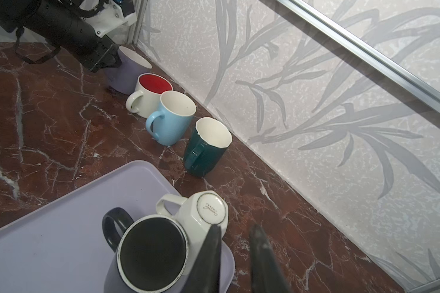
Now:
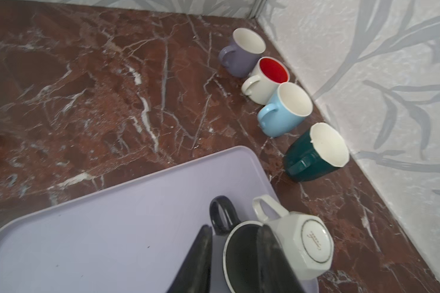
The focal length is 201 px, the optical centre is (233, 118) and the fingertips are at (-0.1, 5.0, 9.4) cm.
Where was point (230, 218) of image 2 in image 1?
[125, 226]
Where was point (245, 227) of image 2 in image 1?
[142, 224]
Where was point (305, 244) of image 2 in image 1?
[201, 214]
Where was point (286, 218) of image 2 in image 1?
[185, 203]
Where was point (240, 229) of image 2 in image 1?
[135, 227]
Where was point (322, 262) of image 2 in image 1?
[218, 223]
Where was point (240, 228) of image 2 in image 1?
[135, 226]
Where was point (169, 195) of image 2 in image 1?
[46, 239]
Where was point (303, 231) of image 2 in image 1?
[199, 205]
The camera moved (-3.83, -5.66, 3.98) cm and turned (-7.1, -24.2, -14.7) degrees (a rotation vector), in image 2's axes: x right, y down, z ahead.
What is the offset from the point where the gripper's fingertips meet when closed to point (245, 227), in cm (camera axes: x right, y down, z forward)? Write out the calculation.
Match in image 1: (142, 224)
Lens distortion: small
Corrected for the turn = (142, 224) rotated by (7.1, 24.2, 14.7) degrees = (217, 173)
Parallax in y = 173 - 227 = -54 px
Pixels from centre = 173 - 118 = 55 px
Depth = (focal length · move down - pixels from centre · move ahead) / parallax = (201 · (-5.66) - 55 · 3.98) / (-54) = (-1137.66 - 218.9) / (-54) = -1356.56 / (-54) = 25.1 cm
Right of the camera ≈ 1.6 cm
Down from the camera ≈ 12.7 cm
From the fingertips = (right, down, depth) - fingertips = (1.6, 12.7, 25.1) - (-0.1, 5.0, 9.4) = (1.7, 7.7, 15.7) cm
Would the fingertips close on that exact spot? no
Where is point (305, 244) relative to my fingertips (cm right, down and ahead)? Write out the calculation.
Match in image 1: (201, 214)
Lens distortion: small
Corrected for the turn = (201, 214) rotated by (7.1, 24.2, 14.7) degrees = (266, 185)
Parallax in y = 185 - 244 = -59 px
Pixels from centre = 185 - 118 = 67 px
Depth = (focal length · move down - pixels from centre · move ahead) / parallax = (201 · (-5.66) - 67 · 3.98) / (-59) = (-1137.66 - 266.66) / (-59) = -1404.32 / (-59) = 23.8 cm
Right of the camera ≈ 8.6 cm
Down from the camera ≈ 13.9 cm
From the fingertips = (right, down, depth) - fingertips = (8.6, 13.9, 23.8) - (-0.1, 5.0, 9.4) = (8.7, 8.9, 14.4) cm
Would the fingertips close on that exact spot? no
